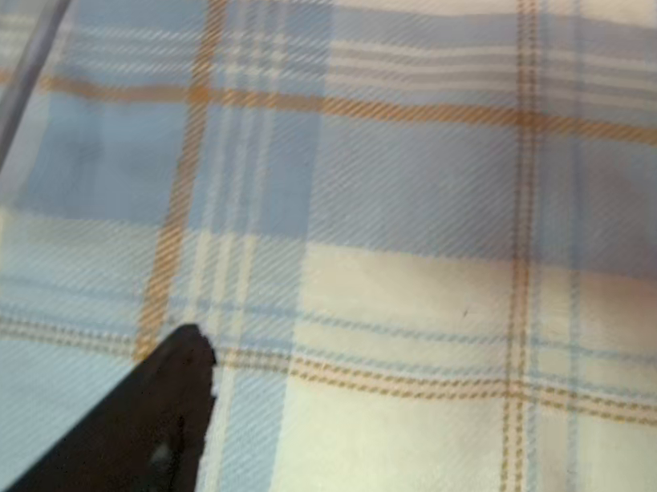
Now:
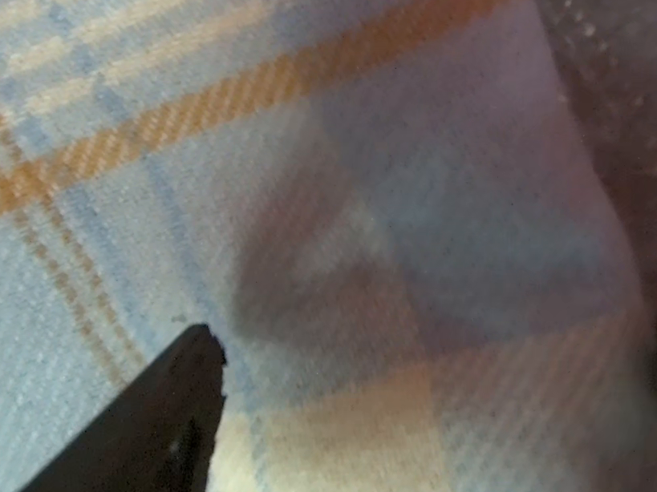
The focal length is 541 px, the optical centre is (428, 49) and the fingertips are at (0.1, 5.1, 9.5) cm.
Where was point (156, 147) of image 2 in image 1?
[587, 135]
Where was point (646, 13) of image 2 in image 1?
out of view
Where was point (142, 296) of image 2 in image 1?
[552, 192]
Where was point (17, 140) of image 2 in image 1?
[536, 101]
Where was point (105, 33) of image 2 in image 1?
[593, 82]
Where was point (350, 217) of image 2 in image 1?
[650, 205]
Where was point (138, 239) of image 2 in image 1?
[560, 167]
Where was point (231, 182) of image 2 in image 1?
[608, 164]
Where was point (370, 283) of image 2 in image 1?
[648, 236]
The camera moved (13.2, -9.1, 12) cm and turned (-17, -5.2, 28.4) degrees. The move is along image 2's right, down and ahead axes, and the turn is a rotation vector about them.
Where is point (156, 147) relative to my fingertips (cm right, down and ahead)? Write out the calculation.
Match in image 1: (587, 135)
Lens distortion: small
Corrected for the turn = (587, 135) rotated by (17, 5.2, -28.4) degrees = (627, -124)
Shift in x = 627 - 156 = 471 px
Pixels from centre = 627 - 428 = 199 px
Depth = (focal length × move right - pixels from centre × move ahead) / shift = (541 × 13.2 - 199 × 12) / 471 = (7141.2 - 2388) / 471 = 4753.2 / 471 = 10.1 cm
Right of the camera = (x - centre x) × depth / focal length = (156 - 428) × 10.1 / 541 = -5.1 cm
Down from the camera = (y - centre y) × depth / focal length = (147 - 49) × 10.1 / 541 = 1.8 cm
From the fingertips = (right, down, depth) - fingertips = (-5.1, 1.8, 10.1) - (0.1, 5.1, 9.5) = (-5.2, -3.3, 0.6) cm
Is that point where the fingertips would close? no
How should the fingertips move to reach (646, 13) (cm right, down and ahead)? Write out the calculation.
Match in image 1: out of view, so can't triangulate
Depth ≈ 10.2 cm
Right of the camera = (x - centre x) × depth / focal length = (646 - 428) × 10.2 / 541 = 4.1 cm
Down from the camera = (y - centre y) × depth / focal length = (13 - 49) × 10.2 / 541 = -0.7 cm
From the fingertips = (right, down, depth) - fingertips = (4.1, -0.7, 10.2) - (0.1, 5.1, 9.5) = (4.0, -5.8, 0.7) cm
Is that point where the fingertips would close? no
